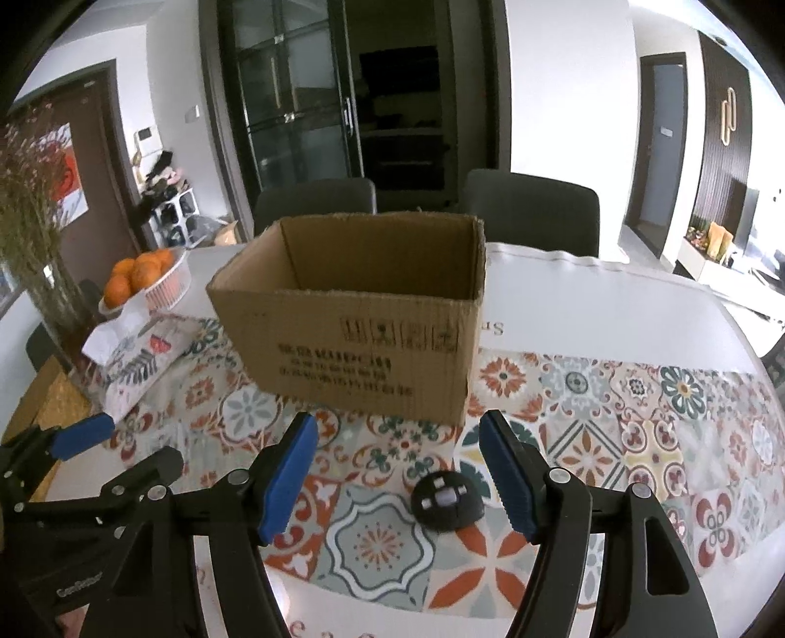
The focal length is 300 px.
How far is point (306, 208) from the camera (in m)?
0.671
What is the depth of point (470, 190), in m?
0.680
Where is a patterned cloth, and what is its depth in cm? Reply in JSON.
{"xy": [363, 535], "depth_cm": 21.0}
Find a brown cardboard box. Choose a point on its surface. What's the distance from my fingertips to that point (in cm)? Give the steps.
Where the fingertips would meet: at (399, 421), depth ≈ 12.9 cm
Brown cardboard box: at (344, 311), depth ≈ 20.5 cm
Forward = object depth - fingertip depth = 20.5 - 12.9 = 7.6 cm
Right of the fingertips ≈ -3.7 cm
Down from the fingertips ≈ -5.5 cm
Distance = √(forward² + right² + down²) = √(7.6² + (-3.7)² + (-5.5)²) = 10.1 cm
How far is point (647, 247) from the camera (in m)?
2.194
